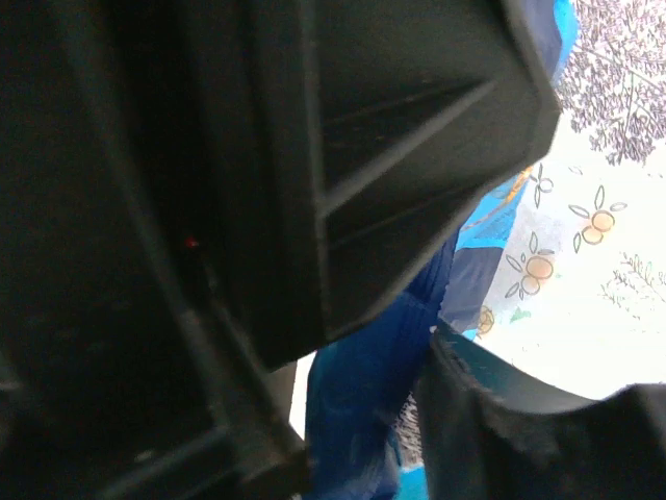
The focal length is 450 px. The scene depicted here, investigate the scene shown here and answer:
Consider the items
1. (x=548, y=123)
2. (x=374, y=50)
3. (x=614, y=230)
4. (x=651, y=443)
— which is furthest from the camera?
(x=614, y=230)

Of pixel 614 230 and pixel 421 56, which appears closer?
pixel 421 56

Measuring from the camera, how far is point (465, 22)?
6.5 cm

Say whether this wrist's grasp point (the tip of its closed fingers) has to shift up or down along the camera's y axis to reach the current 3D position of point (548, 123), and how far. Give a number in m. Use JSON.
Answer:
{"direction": "up", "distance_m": 0.047}

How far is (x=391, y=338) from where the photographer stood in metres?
0.099

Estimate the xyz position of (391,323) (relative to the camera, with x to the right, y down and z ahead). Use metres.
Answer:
(0.013, 0.016, 0.098)

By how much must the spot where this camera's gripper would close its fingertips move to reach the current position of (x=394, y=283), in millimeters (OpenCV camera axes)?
(3, -15, -80)

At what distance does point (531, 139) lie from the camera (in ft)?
0.306

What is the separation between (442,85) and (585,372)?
197 millimetres

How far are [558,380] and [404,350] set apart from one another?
160mm

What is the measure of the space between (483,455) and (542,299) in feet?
0.600

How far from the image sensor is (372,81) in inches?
2.41

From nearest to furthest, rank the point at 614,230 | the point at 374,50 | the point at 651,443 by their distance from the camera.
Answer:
the point at 651,443, the point at 374,50, the point at 614,230

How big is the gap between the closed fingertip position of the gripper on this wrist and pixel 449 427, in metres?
0.068

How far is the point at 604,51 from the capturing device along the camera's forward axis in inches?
7.91

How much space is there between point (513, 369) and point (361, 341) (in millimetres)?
32

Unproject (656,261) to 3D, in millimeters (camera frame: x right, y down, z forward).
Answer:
(144, 5, 192)

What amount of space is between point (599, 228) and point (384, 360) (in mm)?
159

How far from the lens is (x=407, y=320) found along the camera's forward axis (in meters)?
0.099

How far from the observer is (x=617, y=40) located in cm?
19.7

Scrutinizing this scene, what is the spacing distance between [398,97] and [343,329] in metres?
0.034

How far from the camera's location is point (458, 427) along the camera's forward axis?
0.076m

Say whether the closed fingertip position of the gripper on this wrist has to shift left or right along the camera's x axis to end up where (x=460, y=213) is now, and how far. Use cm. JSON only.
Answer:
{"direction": "right", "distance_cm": 1.7}

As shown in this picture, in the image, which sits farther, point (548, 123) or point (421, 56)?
point (548, 123)

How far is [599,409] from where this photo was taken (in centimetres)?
3.8

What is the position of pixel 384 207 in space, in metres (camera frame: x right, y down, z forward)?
(0.009, -0.007, 0.077)

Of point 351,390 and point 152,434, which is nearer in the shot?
point 152,434
